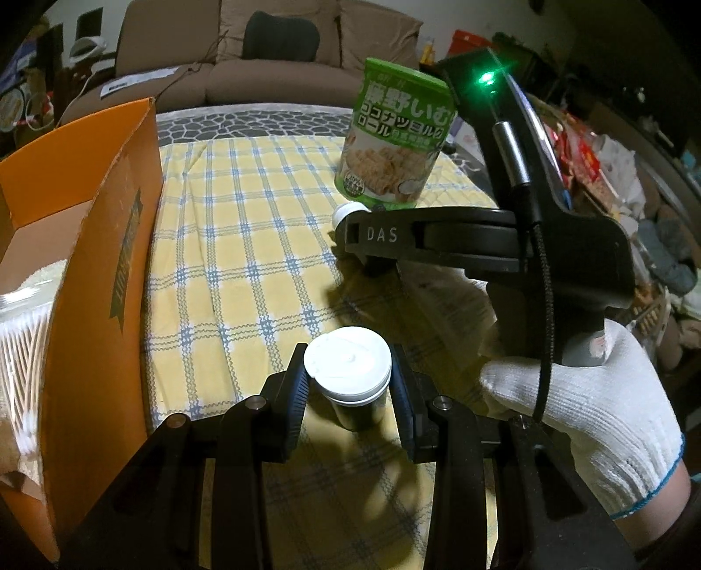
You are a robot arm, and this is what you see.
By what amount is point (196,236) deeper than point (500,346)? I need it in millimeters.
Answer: 82 mm.
